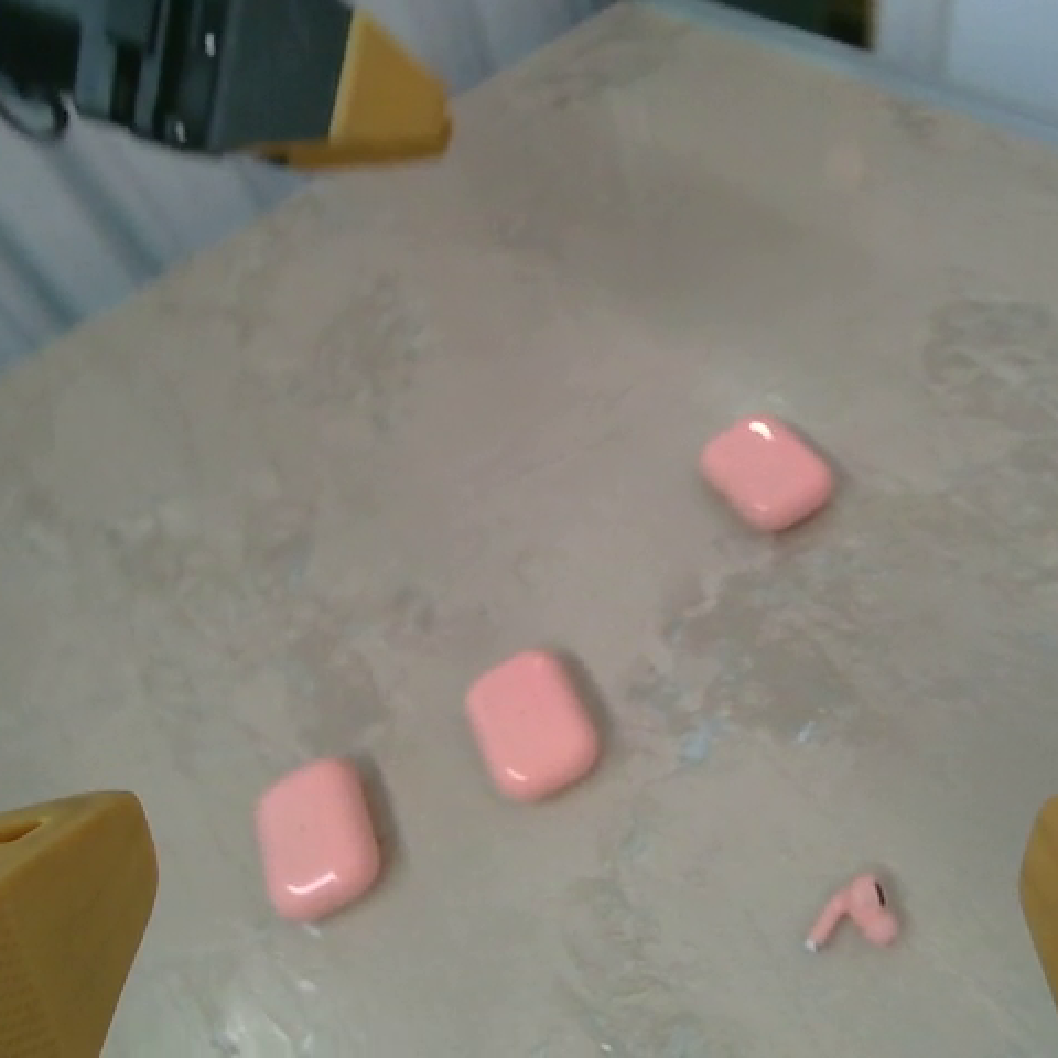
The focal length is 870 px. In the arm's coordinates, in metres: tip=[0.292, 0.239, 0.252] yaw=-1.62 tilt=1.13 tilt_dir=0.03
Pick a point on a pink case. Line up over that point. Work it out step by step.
Pink case: pixel (311, 816)
Where the gripper would land: below the image
Gap right in the image: about -0.153 m
Gap up in the image: about 0.087 m
Image right, in the arm's axes = (cos(yaw), sin(yaw)) = (cos(-1.62), sin(-1.62)) = (-0.049, -0.999)
Image up, in the arm's axes = (-sin(yaw), cos(yaw)) = (0.999, -0.049)
Move = gap right * image right + gap up * image up = -0.153 * (-0.049, -0.999) + 0.087 * (0.999, -0.049) = (0.094, 0.149) m
Target = tip + move = (0.292, 0.239) + (0.094, 0.149) = (0.386, 0.388) m
Distance to move = sqrt(0.094^2 + 0.149^2) = 0.176 m
Lined up already (within 0.02 m)? 0.176 >= 0.02, so no
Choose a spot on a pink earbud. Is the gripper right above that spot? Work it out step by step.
Pink earbud: pixel (860, 898)
Where the gripper would land: below the image
Gap right in the image: about 0.053 m
Gap up in the image: about 0.048 m
Image right, in the arm's axes = (cos(yaw), sin(yaw)) = (cos(-1.62), sin(-1.62)) = (-0.049, -0.999)
Image up, in the arm's axes = (-sin(yaw), cos(yaw)) = (0.999, -0.049)
Move = gap right * image right + gap up * image up = 0.053 * (-0.049, -0.999) + 0.048 * (0.999, -0.049) = (0.045, -0.055) m
Target = tip + move = (0.292, 0.239) + (0.045, -0.055) = (0.337, 0.184) m
Distance to move = sqrt(0.045^2 + (-0.055)^2) = 0.071 m
Lined up (within 0.02 m)? 0.071 >= 0.02, so no
